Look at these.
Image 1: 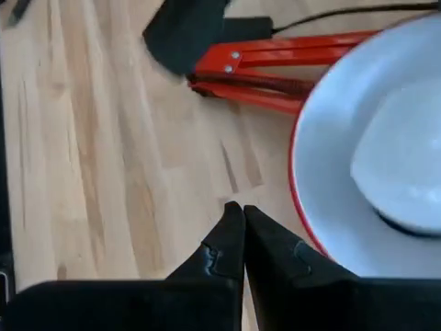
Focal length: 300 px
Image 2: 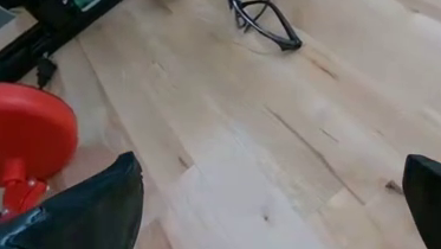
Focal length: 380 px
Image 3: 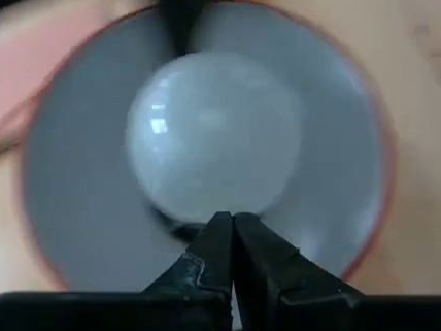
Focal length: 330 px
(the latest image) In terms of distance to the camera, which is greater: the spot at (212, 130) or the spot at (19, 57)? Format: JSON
{"answer": "spot at (19, 57)"}
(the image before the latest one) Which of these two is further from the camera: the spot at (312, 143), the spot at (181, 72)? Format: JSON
{"answer": "spot at (181, 72)"}
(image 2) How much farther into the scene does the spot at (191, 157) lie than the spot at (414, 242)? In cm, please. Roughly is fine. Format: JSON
{"answer_cm": 12}
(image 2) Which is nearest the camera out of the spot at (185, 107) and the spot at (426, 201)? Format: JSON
{"answer": "spot at (426, 201)"}
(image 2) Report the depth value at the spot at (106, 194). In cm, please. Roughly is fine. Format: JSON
{"answer_cm": 8}
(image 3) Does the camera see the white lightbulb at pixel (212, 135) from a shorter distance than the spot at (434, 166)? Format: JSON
{"answer": true}
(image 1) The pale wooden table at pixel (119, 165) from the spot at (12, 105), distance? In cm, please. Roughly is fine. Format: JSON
{"answer_cm": 17}
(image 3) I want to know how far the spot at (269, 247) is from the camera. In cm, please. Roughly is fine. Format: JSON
{"answer_cm": 8}
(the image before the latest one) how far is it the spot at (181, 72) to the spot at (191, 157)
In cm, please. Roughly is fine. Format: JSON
{"answer_cm": 11}
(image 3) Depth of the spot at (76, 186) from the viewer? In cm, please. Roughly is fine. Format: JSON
{"answer_cm": 13}
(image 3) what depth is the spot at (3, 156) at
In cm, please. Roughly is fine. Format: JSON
{"answer_cm": 29}
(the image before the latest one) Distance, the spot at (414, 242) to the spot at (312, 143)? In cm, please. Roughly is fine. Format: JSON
{"answer_cm": 11}
